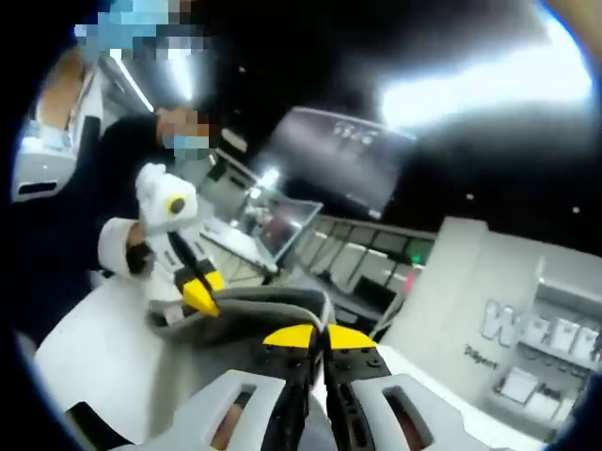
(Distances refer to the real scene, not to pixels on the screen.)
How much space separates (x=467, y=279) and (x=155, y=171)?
2.944 meters

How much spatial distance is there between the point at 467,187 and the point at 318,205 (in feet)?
8.463

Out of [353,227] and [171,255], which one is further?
[353,227]

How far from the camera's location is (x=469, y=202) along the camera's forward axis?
7.285 ft

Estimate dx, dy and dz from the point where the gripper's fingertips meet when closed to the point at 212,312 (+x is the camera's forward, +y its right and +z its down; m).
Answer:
(0.066, -0.127, 0.034)

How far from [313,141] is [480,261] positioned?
2641 millimetres

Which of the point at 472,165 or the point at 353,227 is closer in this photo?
the point at 472,165

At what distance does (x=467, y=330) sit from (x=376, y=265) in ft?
8.308

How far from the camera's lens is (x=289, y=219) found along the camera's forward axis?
0.687 metres

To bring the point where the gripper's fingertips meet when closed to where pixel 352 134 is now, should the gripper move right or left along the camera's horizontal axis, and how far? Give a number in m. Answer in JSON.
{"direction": "right", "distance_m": 0.132}

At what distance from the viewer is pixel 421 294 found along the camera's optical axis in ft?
7.772

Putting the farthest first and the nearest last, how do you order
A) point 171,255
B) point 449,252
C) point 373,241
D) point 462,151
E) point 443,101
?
point 373,241 > point 449,252 > point 462,151 > point 443,101 > point 171,255

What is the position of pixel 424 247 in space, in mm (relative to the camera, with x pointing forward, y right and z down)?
(3423, 2136, 258)

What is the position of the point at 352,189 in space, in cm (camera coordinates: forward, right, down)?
(61.9, 12.3, -14.3)

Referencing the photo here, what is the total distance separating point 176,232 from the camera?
229mm

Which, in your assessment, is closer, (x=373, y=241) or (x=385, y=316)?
(x=385, y=316)

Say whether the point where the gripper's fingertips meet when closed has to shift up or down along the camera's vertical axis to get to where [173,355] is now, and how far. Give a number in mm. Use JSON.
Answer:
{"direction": "down", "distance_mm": 99}

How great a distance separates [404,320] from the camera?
2353 mm

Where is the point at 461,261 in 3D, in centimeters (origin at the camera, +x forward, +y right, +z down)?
(216.1, 201.1, 37.5)

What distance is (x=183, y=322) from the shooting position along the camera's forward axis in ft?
0.629

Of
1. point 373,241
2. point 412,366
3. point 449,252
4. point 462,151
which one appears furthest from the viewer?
point 373,241

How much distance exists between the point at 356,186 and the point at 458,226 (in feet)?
8.848

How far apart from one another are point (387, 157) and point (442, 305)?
2.381 metres

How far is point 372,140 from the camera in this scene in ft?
2.077

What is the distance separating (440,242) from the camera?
255.0cm

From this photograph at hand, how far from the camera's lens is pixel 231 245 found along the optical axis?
21.26 inches

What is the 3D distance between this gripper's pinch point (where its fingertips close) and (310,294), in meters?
0.039
